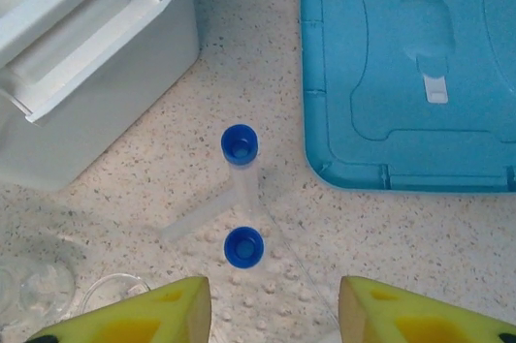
- How far left/right must the TCP travel to sit in line with the white bin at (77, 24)? (Unit: inches) Answer in a sentence.
- Measured sideways from the fingers, the position of the white bin is 3.9 inches to the left.
- How far away does the white bin sit from the point where this was shot? (Unit: inches) Tell me briefly.
- The white bin is at a depth of 7.4 inches.
- by how far is the white bin above or below the gripper axis in the wrist cam image
(Unit: inches) Answer in a sentence.
- To bring the jaws onto the white bin vertically in the wrist view, the gripper should travel 1.9 inches up.
